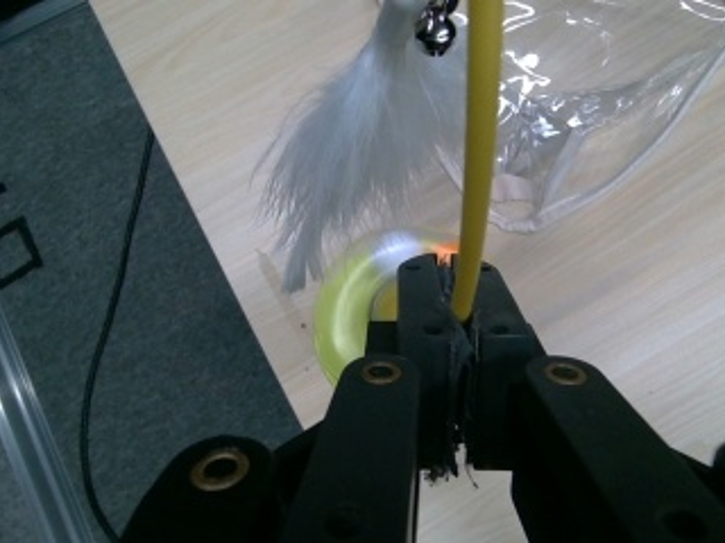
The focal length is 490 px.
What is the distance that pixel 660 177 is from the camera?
35.8 centimetres

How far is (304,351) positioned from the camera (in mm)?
369

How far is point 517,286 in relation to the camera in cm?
35.9

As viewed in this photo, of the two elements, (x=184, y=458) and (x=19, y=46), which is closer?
(x=184, y=458)

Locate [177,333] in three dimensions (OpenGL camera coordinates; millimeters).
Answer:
(-379, -129, -1047)

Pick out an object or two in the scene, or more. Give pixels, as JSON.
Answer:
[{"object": "small bell", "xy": [438, 23]}, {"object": "feather", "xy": [361, 136]}, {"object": "yellow stem", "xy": [479, 136]}]

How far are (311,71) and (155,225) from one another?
0.80 meters

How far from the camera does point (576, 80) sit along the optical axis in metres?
0.37

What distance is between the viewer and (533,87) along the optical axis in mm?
377

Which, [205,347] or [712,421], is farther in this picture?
[205,347]

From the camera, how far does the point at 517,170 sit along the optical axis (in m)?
0.37

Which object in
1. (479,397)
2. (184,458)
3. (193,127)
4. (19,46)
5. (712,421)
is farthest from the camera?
(19,46)

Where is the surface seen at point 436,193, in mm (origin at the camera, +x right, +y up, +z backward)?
(57, 60, -373)

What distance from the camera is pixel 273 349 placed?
371 millimetres

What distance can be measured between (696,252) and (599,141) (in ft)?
0.36

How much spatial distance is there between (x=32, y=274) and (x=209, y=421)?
497mm

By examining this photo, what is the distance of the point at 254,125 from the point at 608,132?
0.906ft

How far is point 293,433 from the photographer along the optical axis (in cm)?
100.0
